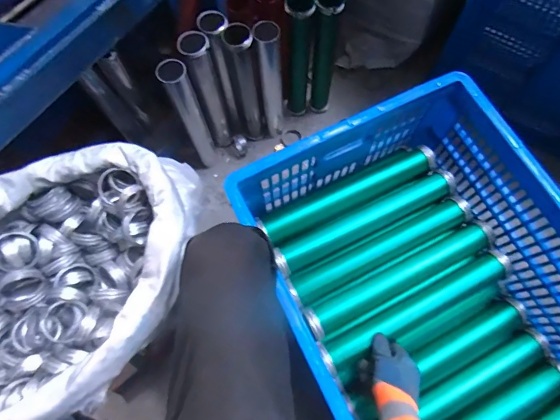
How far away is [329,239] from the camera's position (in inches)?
26.57

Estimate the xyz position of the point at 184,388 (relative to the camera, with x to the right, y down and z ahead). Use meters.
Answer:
(-0.103, 0.192, 0.410)

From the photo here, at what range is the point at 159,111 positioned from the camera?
998mm

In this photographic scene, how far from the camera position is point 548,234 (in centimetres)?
58.4

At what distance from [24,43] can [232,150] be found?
0.56 m

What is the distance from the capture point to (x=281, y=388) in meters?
0.40

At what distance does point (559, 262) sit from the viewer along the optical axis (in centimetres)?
59.2

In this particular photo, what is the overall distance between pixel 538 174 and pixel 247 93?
0.61 m

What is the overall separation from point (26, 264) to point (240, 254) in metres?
0.36

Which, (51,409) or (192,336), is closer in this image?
(192,336)

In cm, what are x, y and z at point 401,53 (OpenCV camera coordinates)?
(35.3, -45.4, 105.7)

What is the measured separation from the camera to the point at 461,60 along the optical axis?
0.91m

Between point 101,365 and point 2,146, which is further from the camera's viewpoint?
point 2,146

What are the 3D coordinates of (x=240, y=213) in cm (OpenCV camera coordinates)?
(-5.9, 0.5, 56.5)

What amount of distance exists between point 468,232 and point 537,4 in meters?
0.48

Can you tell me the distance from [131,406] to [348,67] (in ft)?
3.33

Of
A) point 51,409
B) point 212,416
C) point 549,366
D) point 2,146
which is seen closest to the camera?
point 212,416

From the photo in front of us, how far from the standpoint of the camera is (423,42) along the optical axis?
954mm

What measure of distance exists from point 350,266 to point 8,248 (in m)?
0.53

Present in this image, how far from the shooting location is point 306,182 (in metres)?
0.72

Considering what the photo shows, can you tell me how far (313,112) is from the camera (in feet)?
3.42

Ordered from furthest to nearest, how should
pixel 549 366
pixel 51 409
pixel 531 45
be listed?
pixel 531 45
pixel 549 366
pixel 51 409

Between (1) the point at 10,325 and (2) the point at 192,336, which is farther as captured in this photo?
(1) the point at 10,325
